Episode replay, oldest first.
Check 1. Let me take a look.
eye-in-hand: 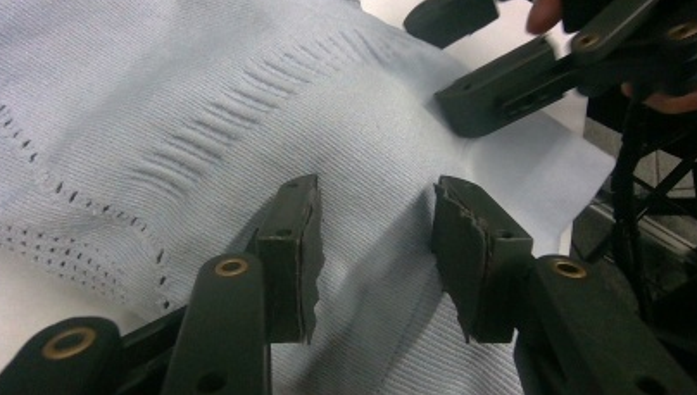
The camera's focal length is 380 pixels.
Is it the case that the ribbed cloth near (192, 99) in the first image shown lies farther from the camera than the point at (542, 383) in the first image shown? Yes
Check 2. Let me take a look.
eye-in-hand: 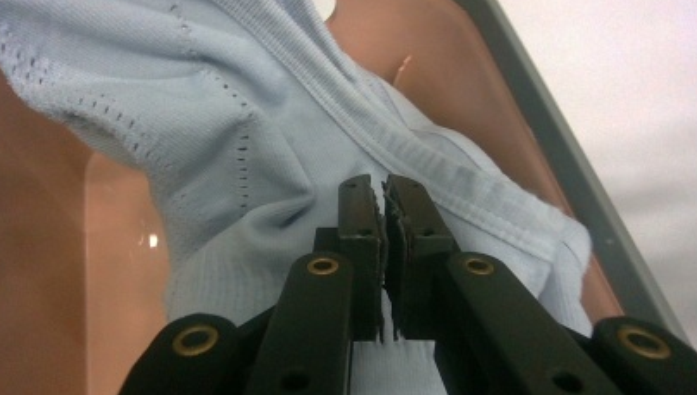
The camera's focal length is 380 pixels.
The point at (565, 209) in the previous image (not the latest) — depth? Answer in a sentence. The estimated depth of the point at (565, 209) in the previous image (not the latest) from the camera is 0.159 meters.
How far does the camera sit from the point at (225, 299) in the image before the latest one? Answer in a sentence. In camera coordinates, the point at (225, 299) in the image before the latest one has a depth of 0.061 meters.
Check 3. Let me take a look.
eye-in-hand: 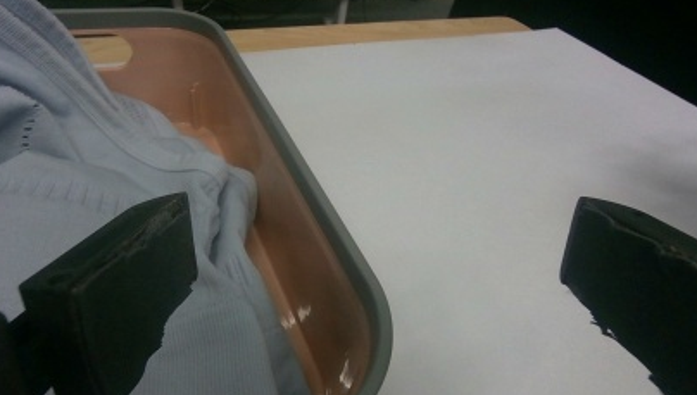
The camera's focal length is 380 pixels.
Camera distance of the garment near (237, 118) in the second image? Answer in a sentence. The picture puts the garment near (237, 118) in the second image at a depth of 0.111 meters.
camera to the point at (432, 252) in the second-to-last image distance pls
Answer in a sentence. The point at (432, 252) in the second-to-last image sits 0.077 meters from the camera.
